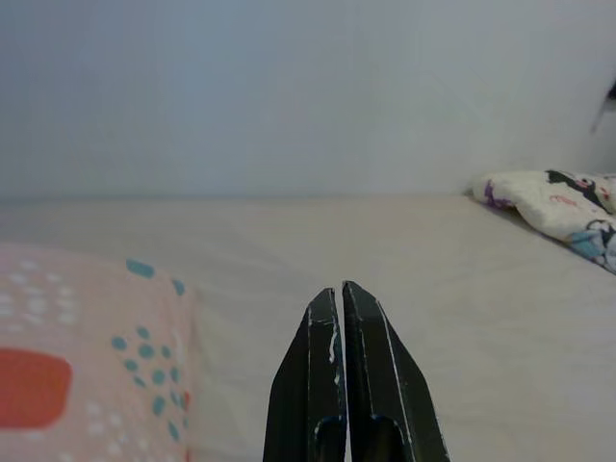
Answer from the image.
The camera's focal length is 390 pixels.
distance the surface at column 166, row 280 to the surface at column 86, row 341 ... 0.186 metres
the surface at column 442, row 237 ↔ the surface at column 236, row 442 distance ... 0.623 metres
d(the surface at column 328, row 426, the surface at column 404, row 400) ... 0.015 metres
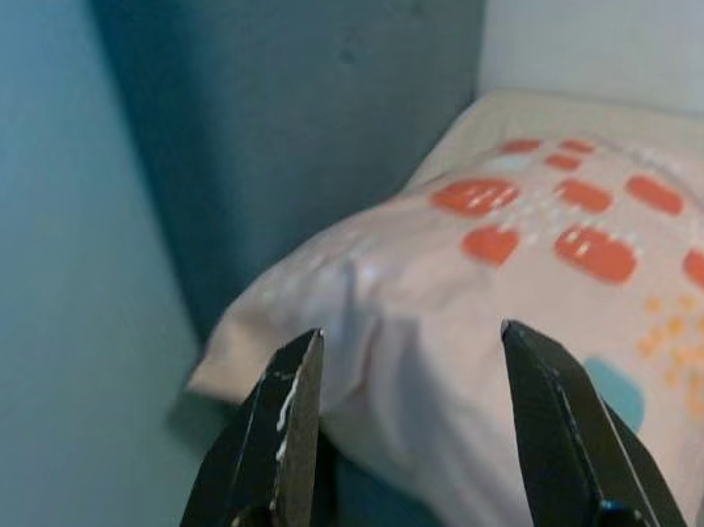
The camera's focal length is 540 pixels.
distance the pillow located at column 568, row 279 to the surface at column 273, row 300 ... 0.227 metres
the surface at column 589, row 409 ↔ the surface at column 28, row 247 distance ... 0.376 metres
d(the surface at column 580, row 443, the surface at column 234, row 202) ... 0.374 metres
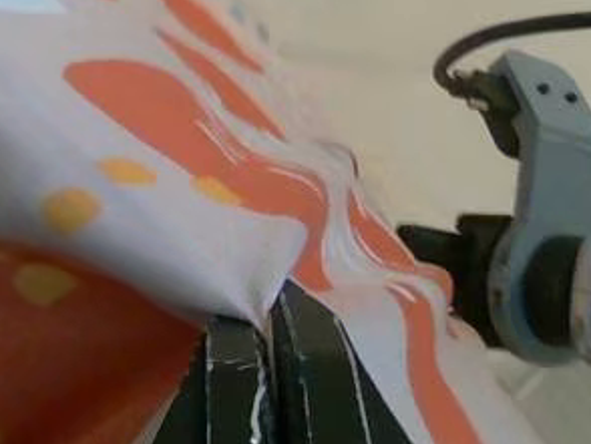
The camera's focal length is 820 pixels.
distance the surface at column 55, row 268 to the surface at column 161, row 79 ... 0.082 metres
the surface at column 123, row 264 ↔ the surface at column 230, row 147 distance ... 0.061 metres
d(the surface at column 555, row 67, the surface at column 577, row 177) ... 0.061 metres
